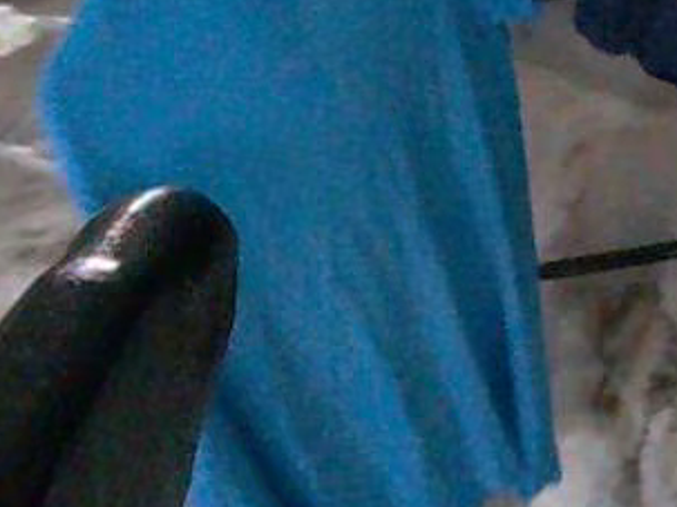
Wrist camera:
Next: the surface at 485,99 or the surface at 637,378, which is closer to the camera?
Looks like the surface at 485,99.
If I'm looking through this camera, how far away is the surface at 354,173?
Estimated at 447 mm.
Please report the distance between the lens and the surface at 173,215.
Looks like 92 mm.
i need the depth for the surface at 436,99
Its depth is about 479 mm.
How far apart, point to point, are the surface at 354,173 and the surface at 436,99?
That's roughly 69 mm.
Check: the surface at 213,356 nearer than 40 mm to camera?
no
